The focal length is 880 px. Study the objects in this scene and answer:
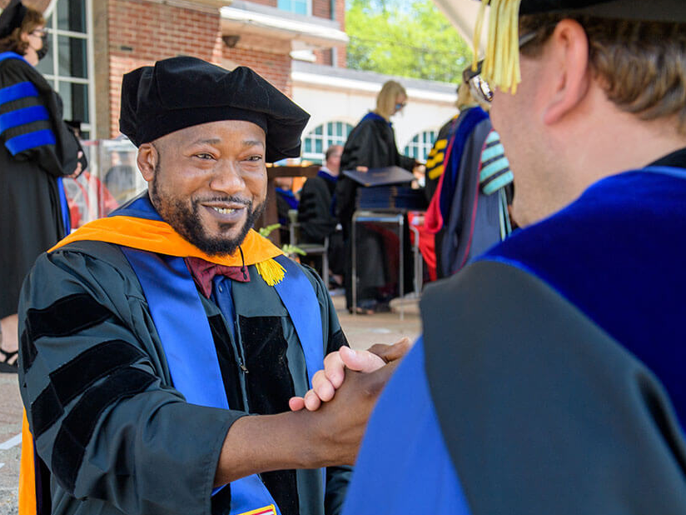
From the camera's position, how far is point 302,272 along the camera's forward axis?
7.02 ft

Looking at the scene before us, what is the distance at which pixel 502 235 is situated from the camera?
610cm

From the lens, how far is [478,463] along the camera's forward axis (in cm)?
70

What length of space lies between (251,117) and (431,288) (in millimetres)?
1360

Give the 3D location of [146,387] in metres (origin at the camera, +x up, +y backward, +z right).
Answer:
(-0.22, -1.48, -0.33)

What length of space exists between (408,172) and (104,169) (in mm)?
2744

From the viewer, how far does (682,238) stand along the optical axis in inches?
28.5

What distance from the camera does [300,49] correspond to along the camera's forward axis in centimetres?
1630

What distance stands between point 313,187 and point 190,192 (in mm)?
8242

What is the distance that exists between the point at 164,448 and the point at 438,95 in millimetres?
25106

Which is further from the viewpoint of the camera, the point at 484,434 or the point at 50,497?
the point at 50,497

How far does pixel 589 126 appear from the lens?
917 millimetres

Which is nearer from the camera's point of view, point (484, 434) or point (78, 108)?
point (484, 434)

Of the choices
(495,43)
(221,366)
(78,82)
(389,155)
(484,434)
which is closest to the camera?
(484,434)

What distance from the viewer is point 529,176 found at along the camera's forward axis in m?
0.98

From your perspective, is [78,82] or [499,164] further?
[78,82]

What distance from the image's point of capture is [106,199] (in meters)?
7.30

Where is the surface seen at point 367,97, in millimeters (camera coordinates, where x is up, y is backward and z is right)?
(4032, -22452, 619)

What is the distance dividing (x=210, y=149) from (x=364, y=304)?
695 centimetres

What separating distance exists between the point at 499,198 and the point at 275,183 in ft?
15.8

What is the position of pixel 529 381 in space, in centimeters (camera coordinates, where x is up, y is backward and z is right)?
(-10, -70, 15)

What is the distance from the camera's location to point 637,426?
0.66 m

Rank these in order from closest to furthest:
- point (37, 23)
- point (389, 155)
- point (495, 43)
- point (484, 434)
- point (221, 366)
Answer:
point (484, 434)
point (495, 43)
point (221, 366)
point (37, 23)
point (389, 155)
